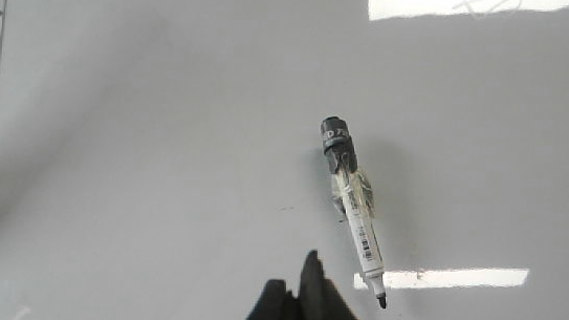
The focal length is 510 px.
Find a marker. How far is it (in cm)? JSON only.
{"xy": [353, 194], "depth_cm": 35.4}
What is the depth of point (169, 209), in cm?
38.3
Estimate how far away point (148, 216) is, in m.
0.382
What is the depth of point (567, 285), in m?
0.355
